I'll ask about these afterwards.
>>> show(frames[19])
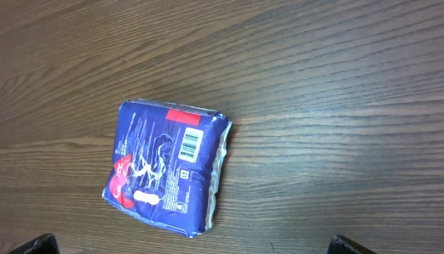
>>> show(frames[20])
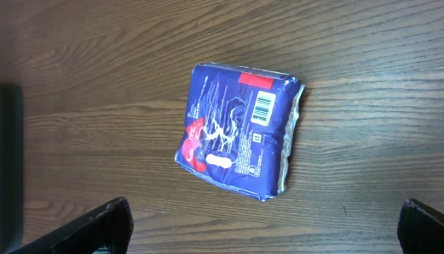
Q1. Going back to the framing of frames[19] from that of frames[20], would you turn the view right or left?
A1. right

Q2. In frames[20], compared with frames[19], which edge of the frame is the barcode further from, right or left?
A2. left

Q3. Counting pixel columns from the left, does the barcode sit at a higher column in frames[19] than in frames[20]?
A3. no

